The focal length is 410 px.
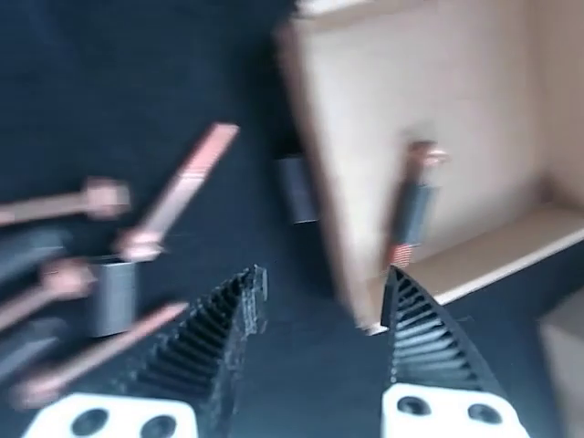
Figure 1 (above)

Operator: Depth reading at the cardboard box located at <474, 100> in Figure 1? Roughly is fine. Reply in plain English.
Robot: In camera coordinates, the cardboard box located at <474, 100> in Figure 1 has a depth of 0.24 m.
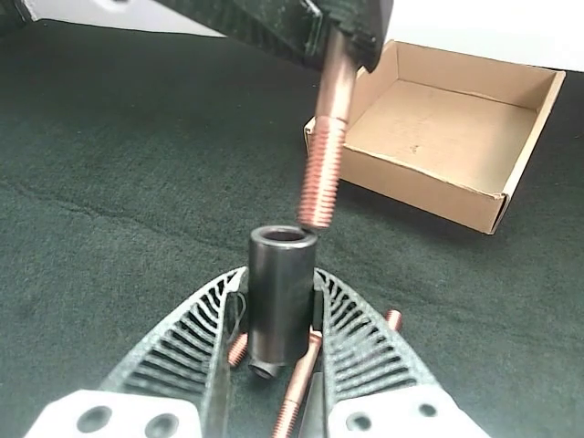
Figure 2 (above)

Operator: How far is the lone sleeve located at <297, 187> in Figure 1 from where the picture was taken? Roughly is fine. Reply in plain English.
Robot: The distance between the camera and the lone sleeve located at <297, 187> in Figure 1 comes out to 0.21 m.
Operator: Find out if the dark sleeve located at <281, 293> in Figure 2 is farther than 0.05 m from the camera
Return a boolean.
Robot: True
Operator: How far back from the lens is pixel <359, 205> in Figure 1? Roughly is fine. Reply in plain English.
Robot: From where the picture was taken, pixel <359, 205> in Figure 1 is about 0.24 m away.
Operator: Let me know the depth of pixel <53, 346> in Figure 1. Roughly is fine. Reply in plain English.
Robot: In camera coordinates, pixel <53, 346> in Figure 1 has a depth of 0.21 m.
